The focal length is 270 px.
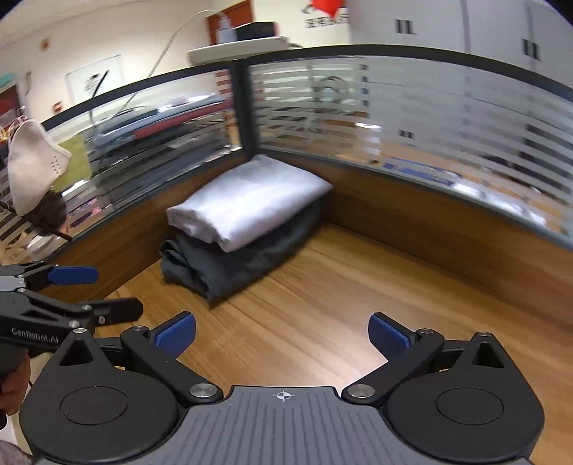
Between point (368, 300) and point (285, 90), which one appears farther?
point (285, 90)

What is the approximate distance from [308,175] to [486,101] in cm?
34.6

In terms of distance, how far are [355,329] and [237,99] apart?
1.683 feet

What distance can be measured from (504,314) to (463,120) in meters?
0.300

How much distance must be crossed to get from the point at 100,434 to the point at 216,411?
27mm

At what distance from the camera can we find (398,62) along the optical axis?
1.038 feet

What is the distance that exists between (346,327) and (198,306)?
0.222 meters

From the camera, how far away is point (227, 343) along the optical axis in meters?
0.332

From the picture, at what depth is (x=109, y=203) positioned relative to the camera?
410 millimetres

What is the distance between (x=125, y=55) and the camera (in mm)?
2257

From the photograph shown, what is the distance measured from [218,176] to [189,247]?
0.168 m

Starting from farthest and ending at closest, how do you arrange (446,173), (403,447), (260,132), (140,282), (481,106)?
(260,132) > (140,282) > (446,173) > (481,106) > (403,447)

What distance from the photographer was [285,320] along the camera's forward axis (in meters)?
0.356

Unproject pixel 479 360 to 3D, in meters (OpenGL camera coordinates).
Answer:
(0.065, -0.038, -0.068)

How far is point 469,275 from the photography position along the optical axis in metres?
0.372

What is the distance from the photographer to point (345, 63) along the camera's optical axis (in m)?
0.372

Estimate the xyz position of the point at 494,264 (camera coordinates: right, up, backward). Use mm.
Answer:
(328, -25, -333)

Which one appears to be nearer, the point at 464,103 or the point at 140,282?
the point at 464,103

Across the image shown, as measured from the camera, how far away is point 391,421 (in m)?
0.046

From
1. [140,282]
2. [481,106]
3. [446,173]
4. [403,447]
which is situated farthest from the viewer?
[140,282]

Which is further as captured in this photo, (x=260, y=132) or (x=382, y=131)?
(x=260, y=132)

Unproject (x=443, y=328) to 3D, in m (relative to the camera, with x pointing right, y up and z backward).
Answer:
(0.213, -0.110, -0.311)

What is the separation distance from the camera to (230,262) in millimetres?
414
